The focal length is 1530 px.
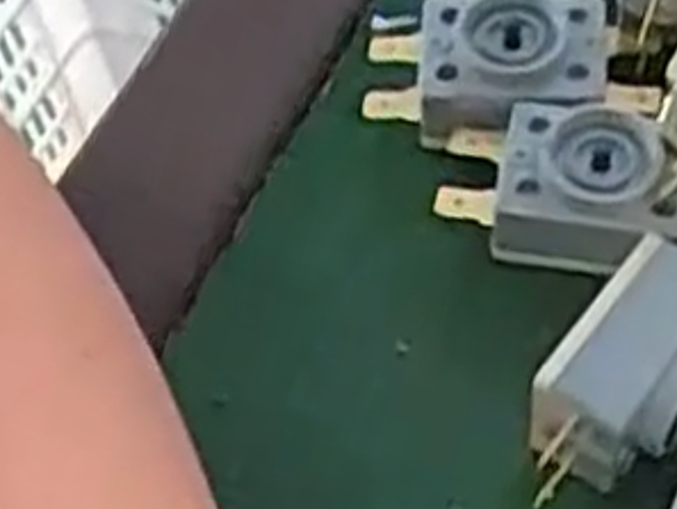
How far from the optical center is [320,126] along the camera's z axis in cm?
31.8

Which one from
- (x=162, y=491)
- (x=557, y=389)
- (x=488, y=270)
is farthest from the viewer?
(x=488, y=270)

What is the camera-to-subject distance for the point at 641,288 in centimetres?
25.9

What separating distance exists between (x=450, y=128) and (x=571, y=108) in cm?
2.5

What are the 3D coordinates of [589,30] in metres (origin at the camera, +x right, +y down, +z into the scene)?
(0.050, -0.044, 0.302)

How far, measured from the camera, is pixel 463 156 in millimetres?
301

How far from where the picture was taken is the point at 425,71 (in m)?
0.312

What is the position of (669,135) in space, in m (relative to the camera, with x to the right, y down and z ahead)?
(0.060, -0.022, 0.276)

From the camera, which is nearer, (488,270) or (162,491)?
(162,491)

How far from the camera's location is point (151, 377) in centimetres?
24.3

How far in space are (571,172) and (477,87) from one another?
31 mm

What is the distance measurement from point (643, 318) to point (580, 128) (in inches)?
1.79

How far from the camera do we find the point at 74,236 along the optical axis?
25.7 centimetres

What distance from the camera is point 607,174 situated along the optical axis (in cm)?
27.9

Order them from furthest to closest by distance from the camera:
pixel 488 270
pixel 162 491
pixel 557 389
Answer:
pixel 488 270 → pixel 557 389 → pixel 162 491

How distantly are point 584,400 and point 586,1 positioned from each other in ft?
0.307

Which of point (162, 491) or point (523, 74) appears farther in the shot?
point (523, 74)

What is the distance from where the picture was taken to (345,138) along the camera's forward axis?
1.032 ft

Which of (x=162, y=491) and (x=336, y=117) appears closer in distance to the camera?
(x=162, y=491)

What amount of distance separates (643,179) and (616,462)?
53mm

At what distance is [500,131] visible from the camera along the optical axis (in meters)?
0.297

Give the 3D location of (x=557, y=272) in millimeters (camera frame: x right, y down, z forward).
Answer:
(41, 3, 289)
